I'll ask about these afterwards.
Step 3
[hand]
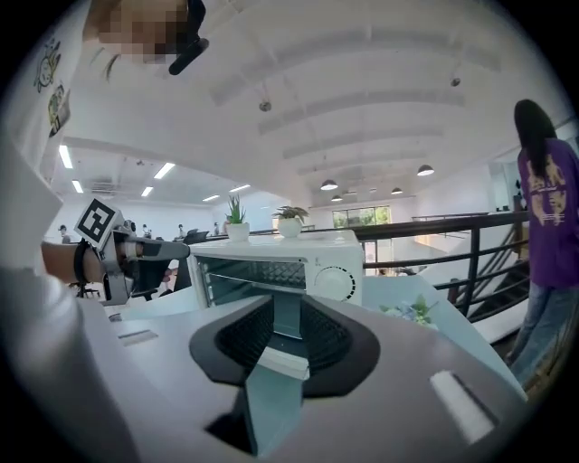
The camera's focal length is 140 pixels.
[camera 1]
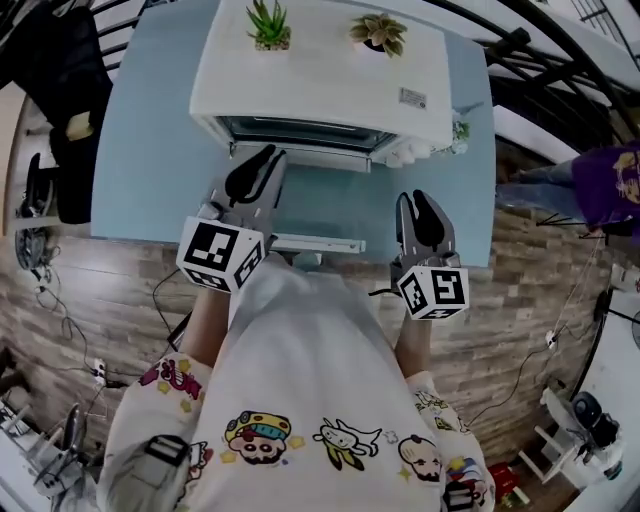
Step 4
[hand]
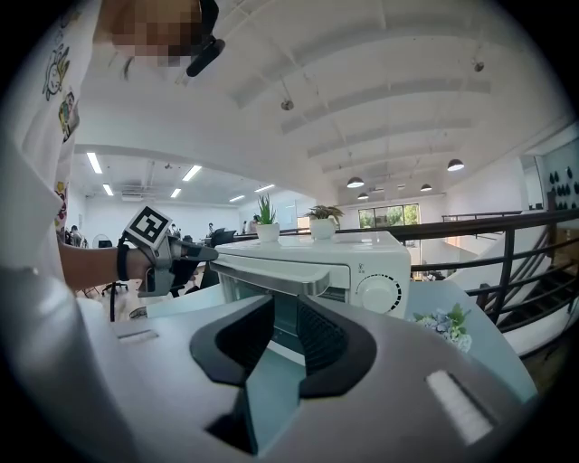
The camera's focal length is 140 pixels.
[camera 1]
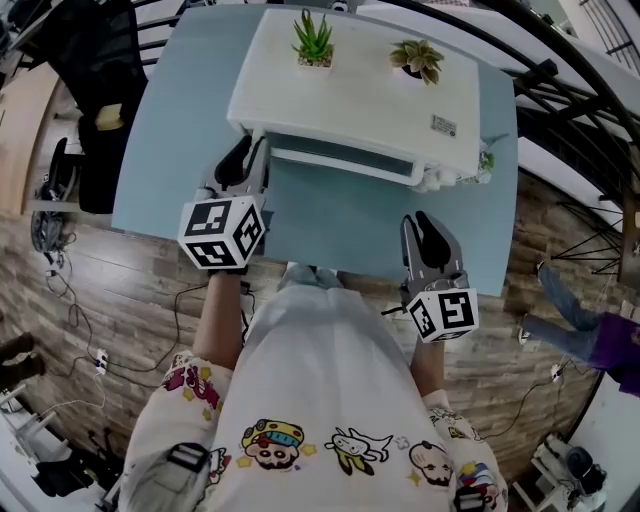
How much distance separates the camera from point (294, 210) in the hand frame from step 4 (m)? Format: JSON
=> {"result_m": 5.51}
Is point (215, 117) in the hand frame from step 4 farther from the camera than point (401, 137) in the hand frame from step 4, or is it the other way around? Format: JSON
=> {"result": "point (401, 137) in the hand frame from step 4"}
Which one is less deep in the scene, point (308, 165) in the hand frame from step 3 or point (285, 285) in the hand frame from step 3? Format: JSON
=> {"result": "point (285, 285) in the hand frame from step 3"}
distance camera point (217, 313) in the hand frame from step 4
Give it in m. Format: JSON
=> {"result_m": 0.07}
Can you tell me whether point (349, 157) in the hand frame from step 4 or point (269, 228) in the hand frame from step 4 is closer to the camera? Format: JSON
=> {"result": "point (269, 228) in the hand frame from step 4"}
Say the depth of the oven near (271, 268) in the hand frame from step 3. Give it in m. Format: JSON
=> {"result_m": 0.51}
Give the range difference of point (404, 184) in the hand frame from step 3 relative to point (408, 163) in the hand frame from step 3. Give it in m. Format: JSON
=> {"result_m": 0.67}
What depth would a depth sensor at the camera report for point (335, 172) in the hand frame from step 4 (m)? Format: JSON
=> {"result_m": 4.51}
